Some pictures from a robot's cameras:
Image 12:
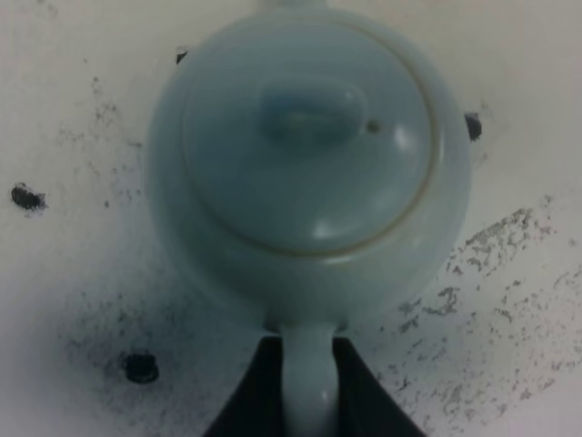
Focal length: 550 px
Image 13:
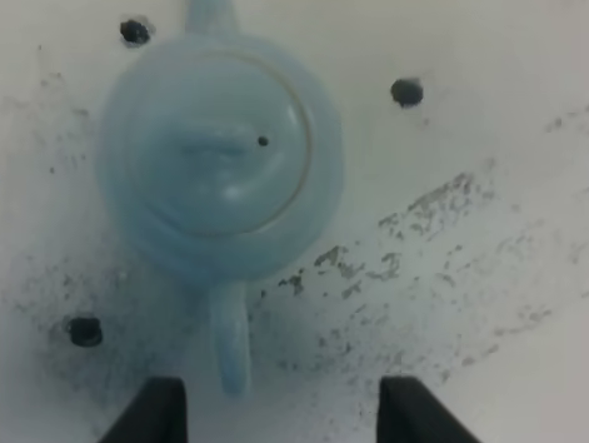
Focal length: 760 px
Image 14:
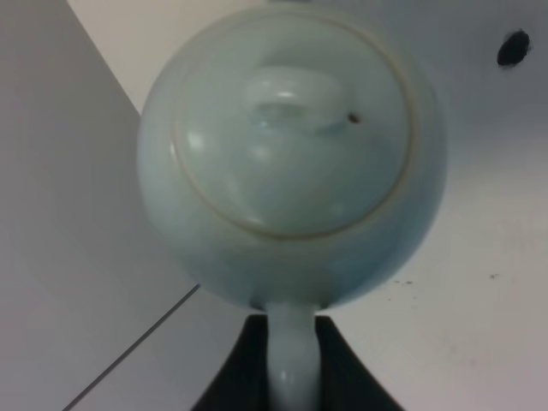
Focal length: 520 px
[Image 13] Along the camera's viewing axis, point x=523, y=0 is 27.0 centimetres out.
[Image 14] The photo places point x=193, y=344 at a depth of 46.7 centimetres.
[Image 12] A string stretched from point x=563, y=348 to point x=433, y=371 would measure 4.6 centimetres.
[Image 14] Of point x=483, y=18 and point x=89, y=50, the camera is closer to point x=483, y=18.
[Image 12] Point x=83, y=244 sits 18.3 centimetres from the camera.
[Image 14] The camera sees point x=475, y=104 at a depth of 20.1 centimetres.
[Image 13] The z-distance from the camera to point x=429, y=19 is 26.3 centimetres.
